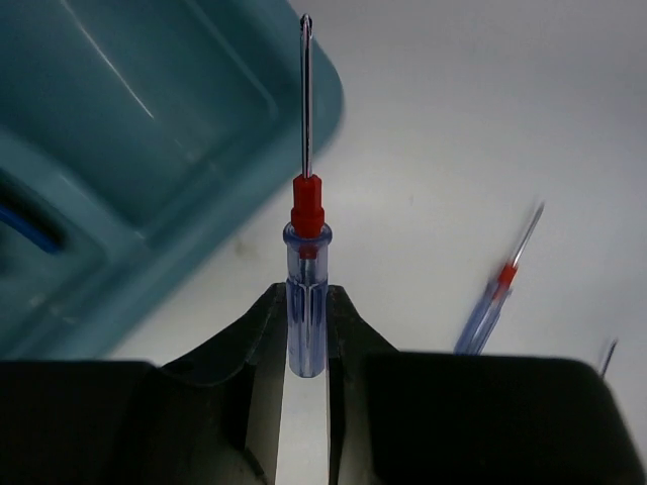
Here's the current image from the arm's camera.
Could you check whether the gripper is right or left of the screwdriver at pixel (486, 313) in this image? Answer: left
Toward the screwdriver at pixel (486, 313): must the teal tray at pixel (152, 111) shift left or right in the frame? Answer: right
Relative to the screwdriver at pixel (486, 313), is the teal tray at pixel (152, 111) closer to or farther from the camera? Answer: closer
